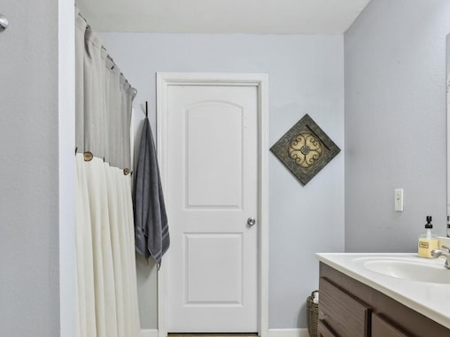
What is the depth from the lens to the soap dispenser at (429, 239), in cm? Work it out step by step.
Edges: (429, 215), (427, 258)
Physical span across the line of sight ≈ 19.1 cm
Span in the image = √((429 - 427)² + (258 - 215)²) = 43 px
Focal length ≈ 390 px
Depth = focal length · physical span / span in the image = 390 · 19.1 / 43 = 173.2 cm
